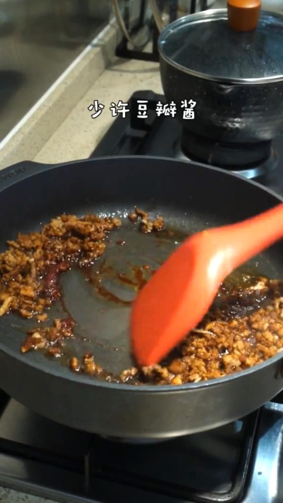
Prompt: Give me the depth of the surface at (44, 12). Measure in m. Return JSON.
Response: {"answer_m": 0.763}

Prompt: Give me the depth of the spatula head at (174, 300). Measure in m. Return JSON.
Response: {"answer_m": 0.560}

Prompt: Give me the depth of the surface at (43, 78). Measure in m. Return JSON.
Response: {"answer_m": 0.781}

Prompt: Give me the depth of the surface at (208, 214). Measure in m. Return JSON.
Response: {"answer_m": 0.672}

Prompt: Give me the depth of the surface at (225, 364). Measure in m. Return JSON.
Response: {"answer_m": 0.549}

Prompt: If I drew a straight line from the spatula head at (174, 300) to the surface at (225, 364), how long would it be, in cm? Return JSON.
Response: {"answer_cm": 5.4}

